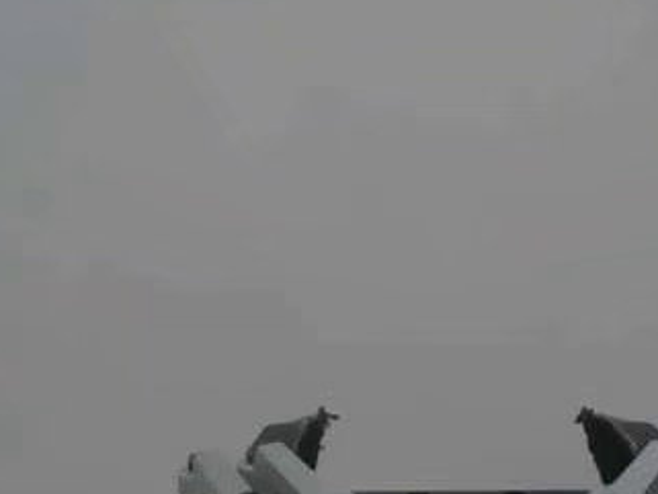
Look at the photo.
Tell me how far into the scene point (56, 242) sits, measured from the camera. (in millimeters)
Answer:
Approx. 730mm
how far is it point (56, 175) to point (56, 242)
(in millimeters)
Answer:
Approx. 69mm
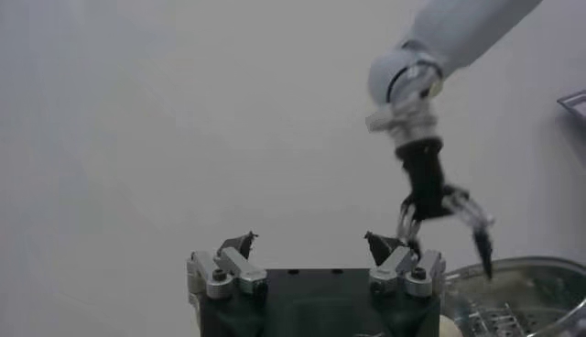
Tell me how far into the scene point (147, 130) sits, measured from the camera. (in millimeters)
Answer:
Approx. 722mm
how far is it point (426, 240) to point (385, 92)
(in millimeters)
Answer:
Approx. 465mm
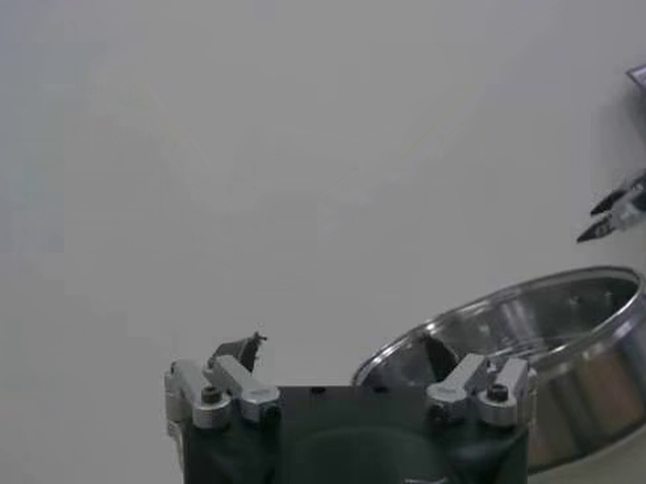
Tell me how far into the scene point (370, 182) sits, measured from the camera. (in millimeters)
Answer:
Approx. 791mm
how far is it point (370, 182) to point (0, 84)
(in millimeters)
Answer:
Approx. 613mm
